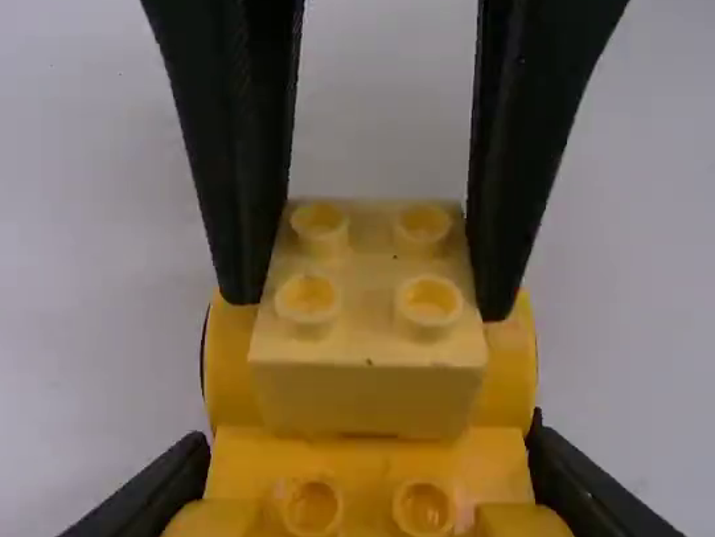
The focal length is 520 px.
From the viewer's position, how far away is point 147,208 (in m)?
0.148

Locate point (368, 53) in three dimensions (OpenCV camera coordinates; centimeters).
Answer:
(0.4, -8.5, 20.5)

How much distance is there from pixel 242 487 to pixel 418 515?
0.026 metres

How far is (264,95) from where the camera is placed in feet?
0.296

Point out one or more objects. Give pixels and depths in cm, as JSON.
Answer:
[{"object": "pale yellow block", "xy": [369, 380], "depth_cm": 6.9}]

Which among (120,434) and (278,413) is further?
(120,434)

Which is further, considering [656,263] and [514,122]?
[656,263]

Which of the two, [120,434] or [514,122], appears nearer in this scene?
[514,122]

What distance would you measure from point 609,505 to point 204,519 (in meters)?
0.052

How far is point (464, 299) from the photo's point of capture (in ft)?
0.244

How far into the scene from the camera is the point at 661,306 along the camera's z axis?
12.9 cm

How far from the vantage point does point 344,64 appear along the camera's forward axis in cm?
19.9

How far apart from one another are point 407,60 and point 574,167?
0.262 ft

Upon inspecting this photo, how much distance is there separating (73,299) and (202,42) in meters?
0.091

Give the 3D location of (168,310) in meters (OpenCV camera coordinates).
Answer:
(-0.046, 0.010, 0.126)

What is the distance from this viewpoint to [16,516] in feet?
0.317

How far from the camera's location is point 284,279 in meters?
0.077

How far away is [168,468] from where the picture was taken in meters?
0.076
